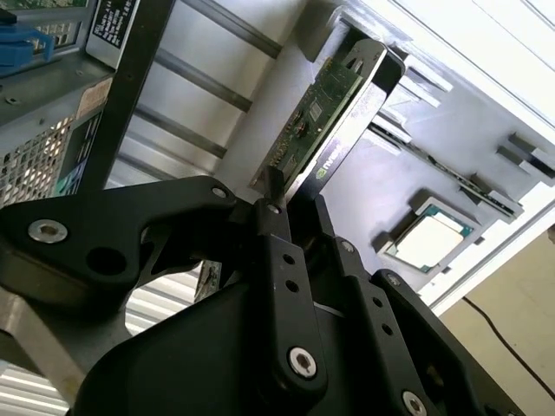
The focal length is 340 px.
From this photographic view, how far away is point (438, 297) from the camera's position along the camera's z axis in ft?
1.092

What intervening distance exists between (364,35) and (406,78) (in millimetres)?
40

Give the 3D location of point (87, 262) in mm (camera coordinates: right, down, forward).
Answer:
(-36, 10, 65)

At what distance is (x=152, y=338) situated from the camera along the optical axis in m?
0.060

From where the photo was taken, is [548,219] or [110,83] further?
[548,219]

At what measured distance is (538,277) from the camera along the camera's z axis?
4.863 ft

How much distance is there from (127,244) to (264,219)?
4.3 centimetres

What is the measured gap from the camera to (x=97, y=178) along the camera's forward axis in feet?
0.767

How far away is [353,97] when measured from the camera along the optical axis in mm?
122

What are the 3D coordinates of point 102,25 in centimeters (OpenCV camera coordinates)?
(-9.5, -9.9, 18.5)

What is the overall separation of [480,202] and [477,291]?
1.520m

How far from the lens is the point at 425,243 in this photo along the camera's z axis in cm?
26.9

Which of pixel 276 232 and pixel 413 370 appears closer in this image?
pixel 413 370

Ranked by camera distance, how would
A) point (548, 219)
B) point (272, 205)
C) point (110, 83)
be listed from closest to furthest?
point (272, 205) < point (110, 83) < point (548, 219)

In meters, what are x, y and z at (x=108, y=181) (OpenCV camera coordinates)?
(-0.127, -0.020, 0.258)

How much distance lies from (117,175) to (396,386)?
244 millimetres

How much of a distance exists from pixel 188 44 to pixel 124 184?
0.376 ft

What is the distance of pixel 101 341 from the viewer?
63 mm

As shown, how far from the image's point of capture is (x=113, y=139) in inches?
8.65

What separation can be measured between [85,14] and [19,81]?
0.211 feet

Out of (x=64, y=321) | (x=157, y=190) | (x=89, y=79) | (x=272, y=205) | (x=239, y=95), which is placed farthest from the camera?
(x=239, y=95)

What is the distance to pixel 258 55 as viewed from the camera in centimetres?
21.3

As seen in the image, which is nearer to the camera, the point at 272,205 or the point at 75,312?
the point at 75,312
